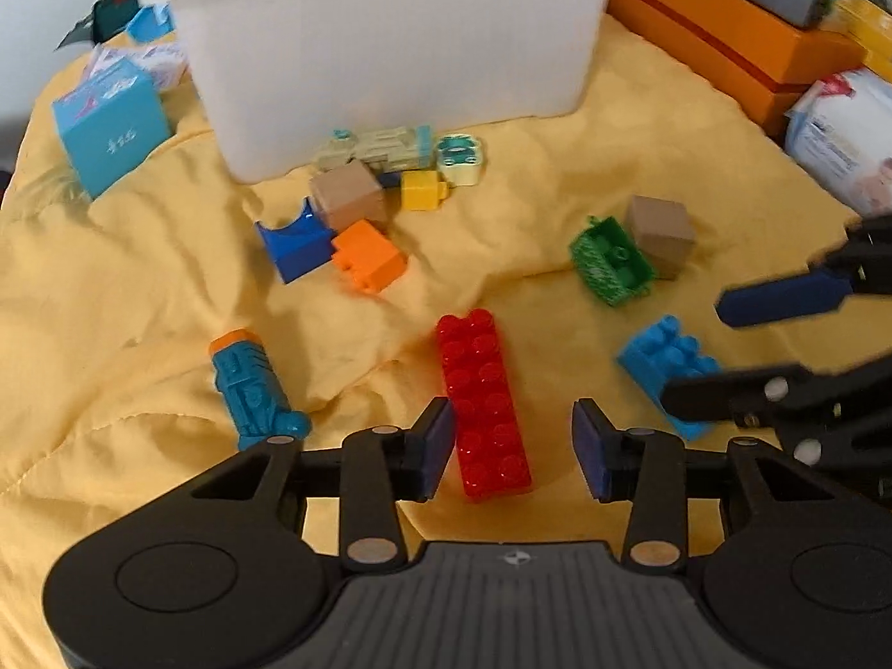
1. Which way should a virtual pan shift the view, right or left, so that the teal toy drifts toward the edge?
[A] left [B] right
B
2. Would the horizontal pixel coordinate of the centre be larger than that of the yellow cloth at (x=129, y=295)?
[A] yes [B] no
A
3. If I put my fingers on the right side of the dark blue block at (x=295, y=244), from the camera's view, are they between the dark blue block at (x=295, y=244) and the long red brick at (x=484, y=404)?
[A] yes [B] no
A
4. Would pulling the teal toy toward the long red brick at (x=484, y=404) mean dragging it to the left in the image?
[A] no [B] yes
A
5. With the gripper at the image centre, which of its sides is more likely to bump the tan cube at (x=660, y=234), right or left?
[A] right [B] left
A
